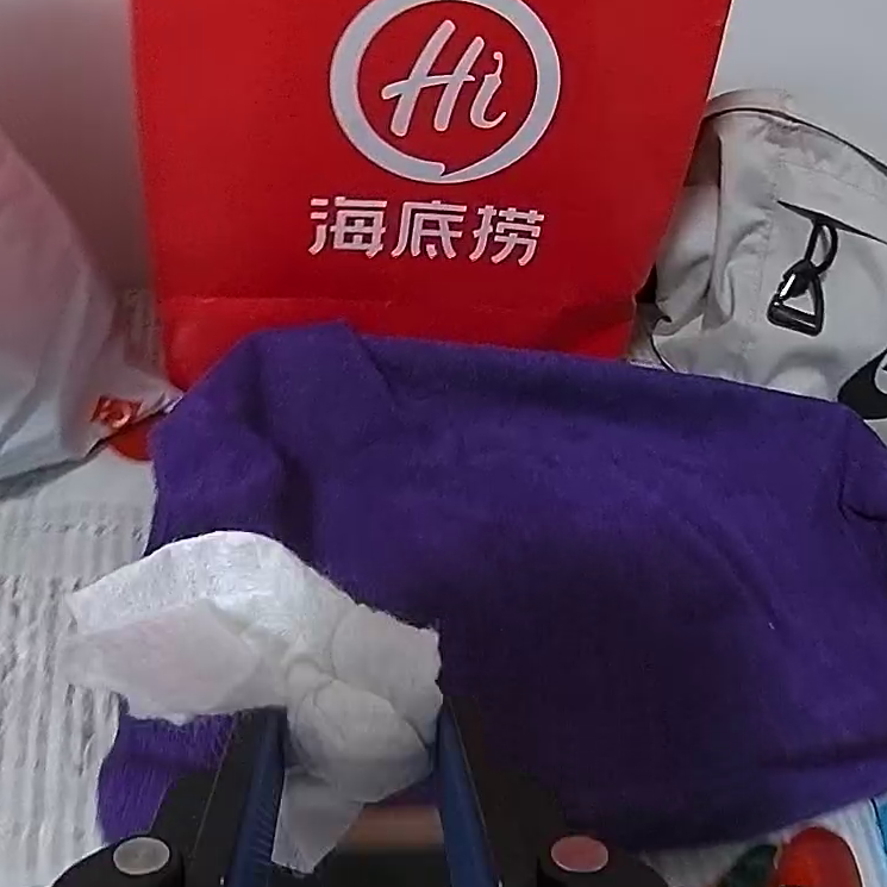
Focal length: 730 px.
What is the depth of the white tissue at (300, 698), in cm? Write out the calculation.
Physical span ≈ 6.1 cm
Endpoints: (144, 558), (402, 789)
Span in pixels = sqrt((402 - 144)^2 + (789 - 558)^2) = 346 px
Depth = focal length * physical span / span in pixels = 730 * 6.1 / 346 = 12.9 cm
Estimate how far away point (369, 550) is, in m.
0.285
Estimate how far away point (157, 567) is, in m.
0.126
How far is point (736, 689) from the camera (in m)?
0.260
